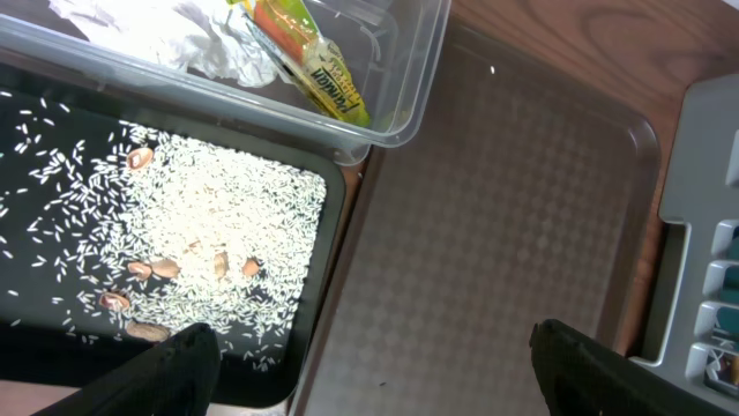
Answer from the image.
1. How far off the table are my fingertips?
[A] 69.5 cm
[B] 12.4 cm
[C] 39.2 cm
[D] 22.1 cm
D
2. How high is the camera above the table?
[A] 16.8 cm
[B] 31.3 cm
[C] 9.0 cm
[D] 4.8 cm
B
